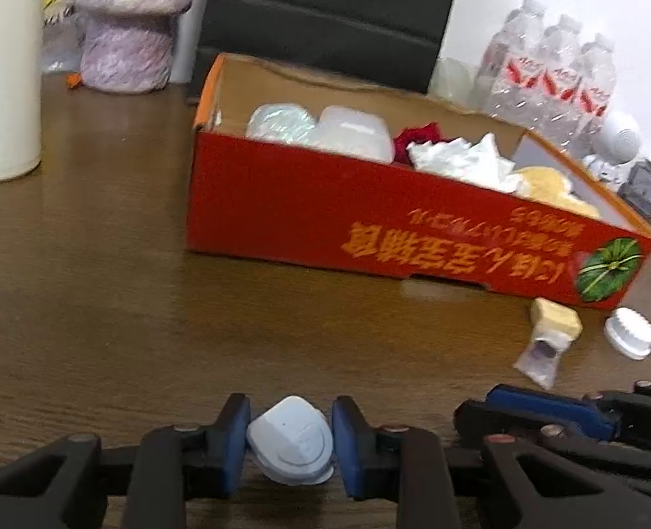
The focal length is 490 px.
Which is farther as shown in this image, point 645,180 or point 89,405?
point 645,180

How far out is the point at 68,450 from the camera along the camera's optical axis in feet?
0.265

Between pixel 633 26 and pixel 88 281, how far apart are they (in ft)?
2.525

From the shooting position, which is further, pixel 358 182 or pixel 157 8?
pixel 157 8

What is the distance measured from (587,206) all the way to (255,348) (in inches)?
10.80

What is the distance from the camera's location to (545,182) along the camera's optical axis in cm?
35.2

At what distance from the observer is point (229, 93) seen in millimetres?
416

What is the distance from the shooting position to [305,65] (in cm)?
48.5

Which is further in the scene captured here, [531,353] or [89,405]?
[531,353]

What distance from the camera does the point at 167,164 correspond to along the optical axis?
13.75 inches

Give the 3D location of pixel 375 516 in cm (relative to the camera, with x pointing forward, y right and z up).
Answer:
(15.5, 1.9, -8.9)

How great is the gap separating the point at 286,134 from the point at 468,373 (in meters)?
0.198

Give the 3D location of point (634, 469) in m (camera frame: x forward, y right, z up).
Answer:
(0.109, 0.090, -0.057)

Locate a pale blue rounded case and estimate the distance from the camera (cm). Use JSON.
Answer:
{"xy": [291, 446], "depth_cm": 12.6}

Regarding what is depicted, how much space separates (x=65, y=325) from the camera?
0.630ft

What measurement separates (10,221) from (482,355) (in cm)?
28.0

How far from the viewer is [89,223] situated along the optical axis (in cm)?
25.9

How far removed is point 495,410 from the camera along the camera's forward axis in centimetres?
17.3

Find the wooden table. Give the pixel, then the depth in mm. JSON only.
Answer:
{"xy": [34, 306], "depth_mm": 195}
